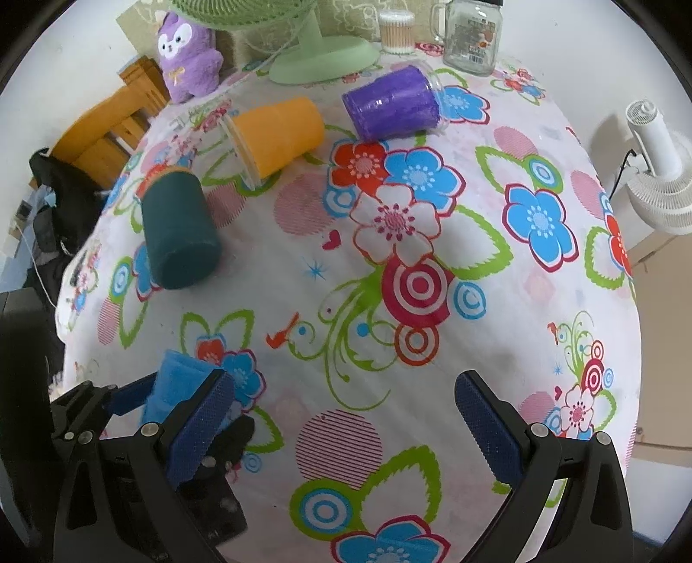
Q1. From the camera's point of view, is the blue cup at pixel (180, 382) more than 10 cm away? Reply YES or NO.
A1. YES

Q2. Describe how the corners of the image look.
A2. The corners are dark, with black rounded edges cutting off the view.

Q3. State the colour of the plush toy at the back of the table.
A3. The plush toy is purple with a white face.

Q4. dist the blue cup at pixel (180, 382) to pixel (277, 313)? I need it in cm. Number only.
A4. 8.7

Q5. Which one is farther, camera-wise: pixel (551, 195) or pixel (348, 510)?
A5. pixel (551, 195)

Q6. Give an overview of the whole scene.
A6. A table covered with a bright floral cloth holds several coloured cups lying on their sides, with a green fan, a plush toy and a glass jar towards the back. Black gripper parts reach in from the bottom of the view, and another black gripper-like device is at the left beside a light blue object. A white fan stands off to the right of the table.

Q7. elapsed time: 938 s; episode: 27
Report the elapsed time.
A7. The elapsed time is 938 s.

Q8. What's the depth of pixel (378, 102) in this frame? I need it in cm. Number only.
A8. 17.8

